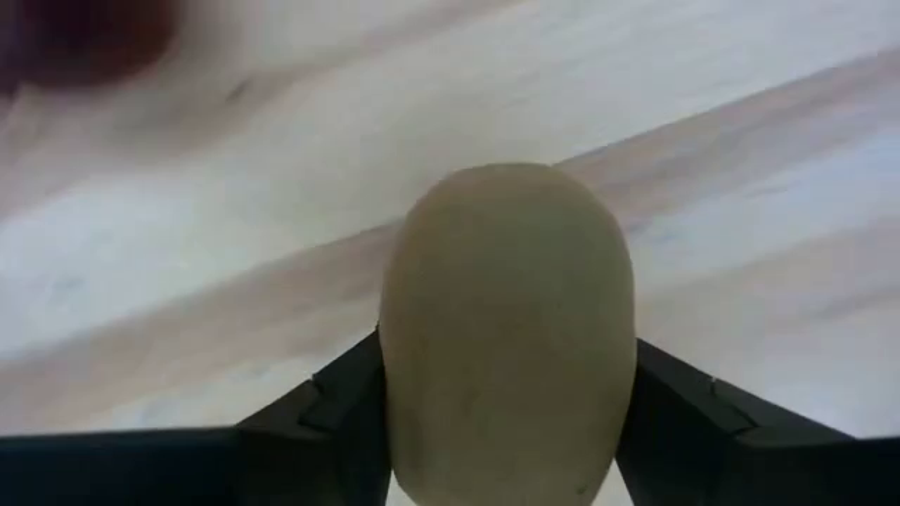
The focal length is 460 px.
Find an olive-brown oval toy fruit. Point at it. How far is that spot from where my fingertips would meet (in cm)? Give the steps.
Where the fingertips would meet: pixel (495, 337), depth ≈ 11.0 cm
Olive-brown oval toy fruit: pixel (511, 345), depth ≈ 7.4 cm
Ahead = object depth − fingertip depth = 7.4 − 11.0 = -3.6 cm
Right of the fingertips ≈ -0.1 cm
Down from the fingertips ≈ -0.5 cm
Distance = √(ahead² + right² + down²) = √((-3.6)² + (-0.1)² + (-0.5)²) = 3.6 cm
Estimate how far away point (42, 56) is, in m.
0.115
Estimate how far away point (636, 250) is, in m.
0.133
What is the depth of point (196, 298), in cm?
13.3
